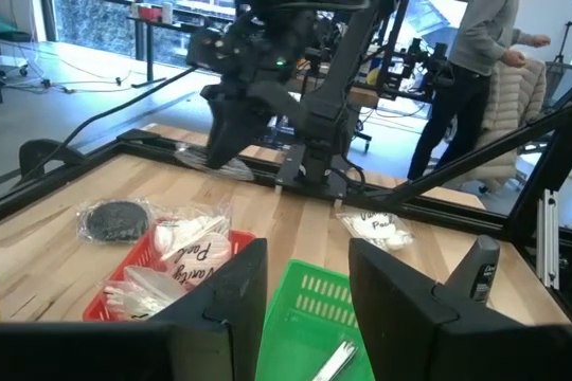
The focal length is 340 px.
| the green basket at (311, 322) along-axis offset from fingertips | 19.5 cm |
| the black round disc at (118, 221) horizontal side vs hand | left |
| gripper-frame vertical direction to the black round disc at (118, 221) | down |
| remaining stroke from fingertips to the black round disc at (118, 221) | 30.9 cm |
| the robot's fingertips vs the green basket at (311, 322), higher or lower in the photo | higher |
